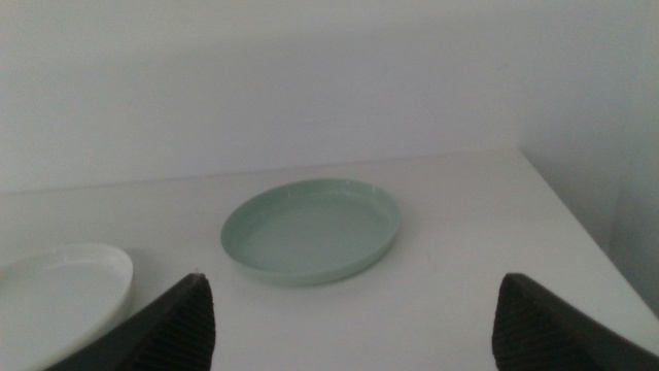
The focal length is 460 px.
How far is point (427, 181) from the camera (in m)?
0.568
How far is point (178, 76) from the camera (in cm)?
59.3
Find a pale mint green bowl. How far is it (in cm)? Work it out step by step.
Location: (310, 232)
Opposite edges: (225, 249), (399, 214)
Apparent size = √((399 - 225)² + (249 - 214)²) = 177 px
True size ≈ 17.9 cm
Distance = focal length × true size / apparent size = 460 × 17.9 / 177 = 46.5 cm
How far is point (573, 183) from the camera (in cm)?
64.2
